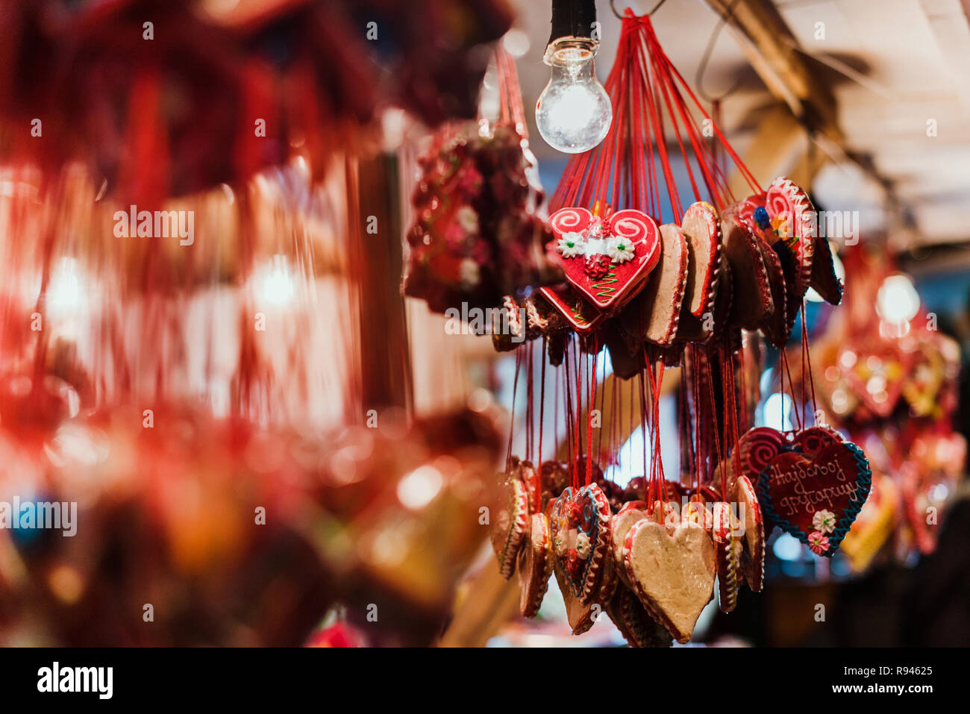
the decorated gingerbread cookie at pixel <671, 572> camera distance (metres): 0.944
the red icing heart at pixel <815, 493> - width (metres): 0.095
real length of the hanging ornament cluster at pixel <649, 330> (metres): 0.516
